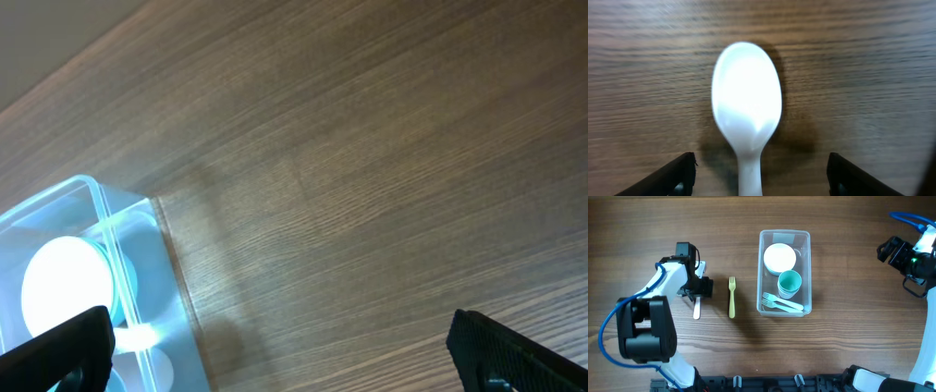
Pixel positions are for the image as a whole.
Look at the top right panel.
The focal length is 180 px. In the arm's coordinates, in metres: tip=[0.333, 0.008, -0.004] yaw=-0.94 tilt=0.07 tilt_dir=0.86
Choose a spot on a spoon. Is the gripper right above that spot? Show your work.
Spoon: pixel (746, 98)
Where the gripper would land: (760, 160)
Error right in the picture ≈ -0.006 m
Error up in the picture ≈ 0.037 m
Picture right, in the arm's axes = (cos(yaw), sin(yaw)) = (cos(-0.94), sin(-0.94)) = (0.590, -0.808)
Picture up, in the arm's axes = (-sin(yaw), cos(yaw)) = (0.808, 0.590)
Move = error right × picture right + error up × picture up = -0.006 × (0.590, -0.808) + 0.037 × (0.808, 0.590) = (0.026, 0.027) m
Goal = tip + move = (0.333, 0.008) + (0.026, 0.027) = (0.359, 0.035) m
Distance to move = √(0.026² + 0.027²) = 0.037 m
Lined up (within 0.02 m)? 0.037 ≥ 0.02, so no
